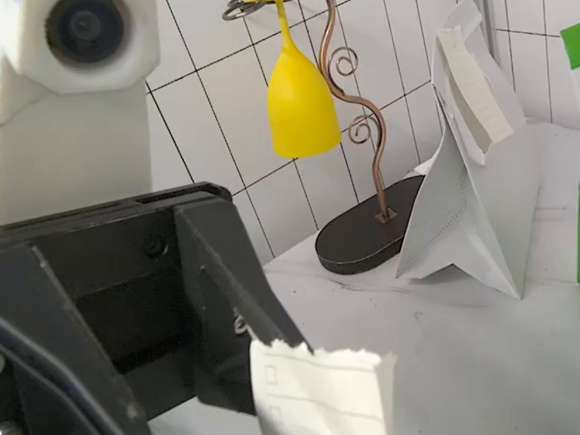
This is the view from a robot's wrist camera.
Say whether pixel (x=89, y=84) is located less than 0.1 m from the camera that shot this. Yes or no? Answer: no
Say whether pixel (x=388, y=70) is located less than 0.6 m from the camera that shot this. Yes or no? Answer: no
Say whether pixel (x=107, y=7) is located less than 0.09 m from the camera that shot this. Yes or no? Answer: no
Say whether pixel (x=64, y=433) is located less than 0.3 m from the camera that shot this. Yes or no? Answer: yes
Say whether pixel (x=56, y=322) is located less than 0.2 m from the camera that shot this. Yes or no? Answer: yes
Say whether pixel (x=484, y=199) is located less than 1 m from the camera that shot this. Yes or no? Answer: yes
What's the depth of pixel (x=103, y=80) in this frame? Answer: about 0.16 m
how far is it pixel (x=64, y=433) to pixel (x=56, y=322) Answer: about 0.03 m
